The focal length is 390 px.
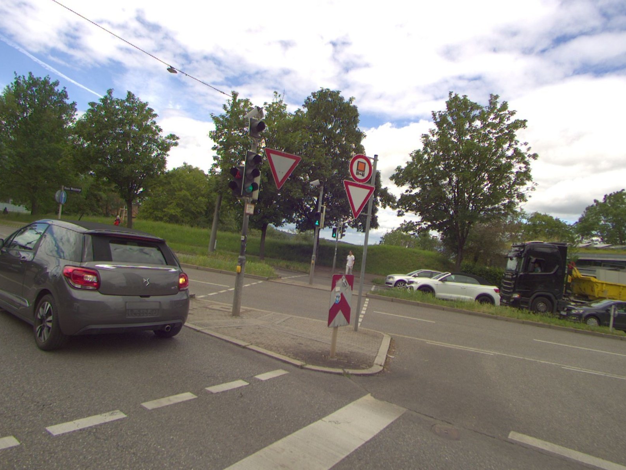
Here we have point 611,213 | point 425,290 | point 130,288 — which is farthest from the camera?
point 611,213

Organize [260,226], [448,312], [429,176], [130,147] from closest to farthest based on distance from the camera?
1. [448,312]
2. [429,176]
3. [260,226]
4. [130,147]

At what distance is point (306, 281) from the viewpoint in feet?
64.0

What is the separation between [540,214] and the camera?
219 feet

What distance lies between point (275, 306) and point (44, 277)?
656cm

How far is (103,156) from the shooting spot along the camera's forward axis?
24.8 metres

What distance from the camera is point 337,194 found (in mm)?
28035

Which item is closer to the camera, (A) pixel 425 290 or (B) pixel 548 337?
(B) pixel 548 337

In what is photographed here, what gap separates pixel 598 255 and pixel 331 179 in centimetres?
2420

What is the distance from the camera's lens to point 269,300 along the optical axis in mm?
11340

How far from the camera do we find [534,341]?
443 inches

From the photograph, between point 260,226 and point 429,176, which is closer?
point 429,176

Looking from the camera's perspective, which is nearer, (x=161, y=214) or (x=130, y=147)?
(x=130, y=147)

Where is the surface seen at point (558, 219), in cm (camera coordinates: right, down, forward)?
(4198, -253, 6475)

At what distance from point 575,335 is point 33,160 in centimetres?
4305

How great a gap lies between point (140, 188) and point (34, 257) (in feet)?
82.6

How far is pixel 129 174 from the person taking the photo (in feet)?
81.1

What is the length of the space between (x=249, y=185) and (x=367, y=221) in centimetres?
2256

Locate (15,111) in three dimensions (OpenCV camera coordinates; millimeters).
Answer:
(-26935, -10738, 36152)

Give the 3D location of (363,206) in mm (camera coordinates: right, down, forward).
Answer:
(1074, -574, 8217)

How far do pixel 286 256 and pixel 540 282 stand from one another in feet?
60.3

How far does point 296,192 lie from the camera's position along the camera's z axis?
24046 millimetres

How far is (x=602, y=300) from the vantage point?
63.8 ft
